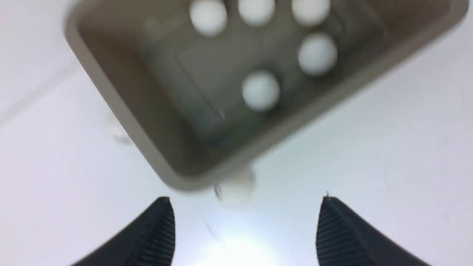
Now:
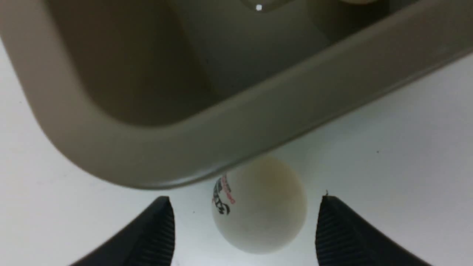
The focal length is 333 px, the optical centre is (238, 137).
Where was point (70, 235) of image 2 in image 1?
hidden
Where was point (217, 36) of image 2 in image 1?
[219, 127]
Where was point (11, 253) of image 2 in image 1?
hidden
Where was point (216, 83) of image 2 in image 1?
[221, 148]
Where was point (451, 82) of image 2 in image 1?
[320, 137]
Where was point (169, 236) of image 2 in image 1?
on the gripper
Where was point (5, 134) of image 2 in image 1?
[128, 184]
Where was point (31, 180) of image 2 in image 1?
[144, 203]
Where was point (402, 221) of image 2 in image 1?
[307, 198]
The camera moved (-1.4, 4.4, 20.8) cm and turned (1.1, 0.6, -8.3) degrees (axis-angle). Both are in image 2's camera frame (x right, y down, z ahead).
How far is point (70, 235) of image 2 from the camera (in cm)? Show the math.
In image 1: hidden, so can't triangulate
Estimated depth ≈ 17.1 cm
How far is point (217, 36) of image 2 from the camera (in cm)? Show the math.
In image 1: (219, 127)
Lens distortion: small
With the camera's turn undone = (219, 127) rotated by (-1.1, -0.6, 8.3) degrees = (217, 130)
Parallax in y = 130 - 36 = 94 px
Pixels from centre = 130 - 137 = -7 px
Depth = (focal length × move down - pixels from centre × move ahead) / parallax = (333 × 4.4 - (-7) × 20.8) / 94 = (1465.2 - (-145.6)) / 94 = 1610.8 / 94 = 17.1 cm
